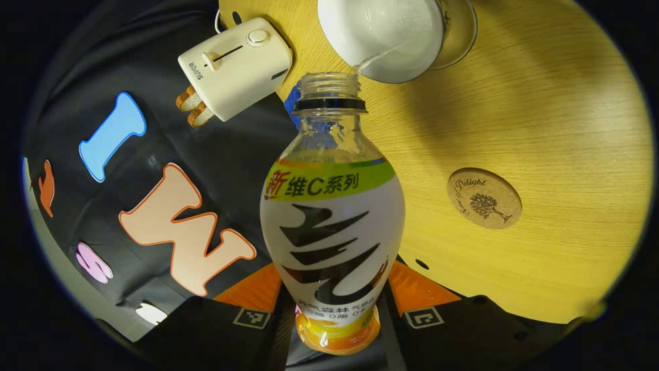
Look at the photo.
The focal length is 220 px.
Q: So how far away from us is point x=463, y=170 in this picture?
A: 20.3 centimeters
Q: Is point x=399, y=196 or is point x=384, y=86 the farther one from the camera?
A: point x=384, y=86
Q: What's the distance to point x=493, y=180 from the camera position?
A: 17.0 centimeters
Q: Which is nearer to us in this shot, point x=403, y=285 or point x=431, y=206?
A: point x=403, y=285
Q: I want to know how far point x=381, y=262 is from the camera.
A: 8.1 centimeters
